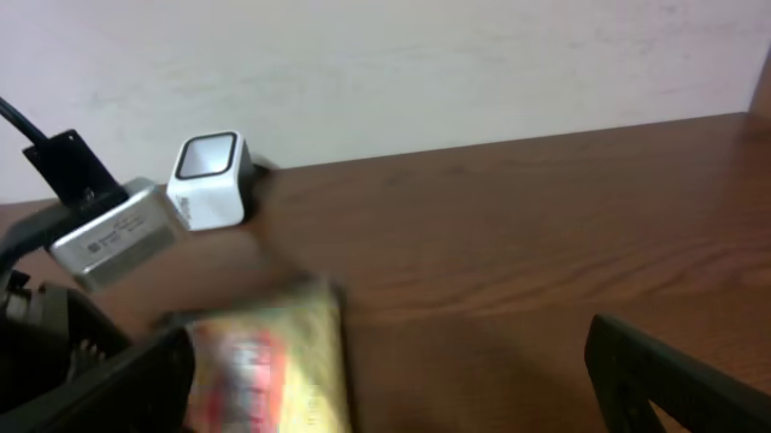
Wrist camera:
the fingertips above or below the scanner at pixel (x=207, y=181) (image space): Below.
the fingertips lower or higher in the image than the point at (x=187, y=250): Lower.
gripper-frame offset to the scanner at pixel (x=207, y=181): Left 211 mm / down 85 mm / forward 367 mm.
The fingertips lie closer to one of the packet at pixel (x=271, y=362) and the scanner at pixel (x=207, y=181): the packet.
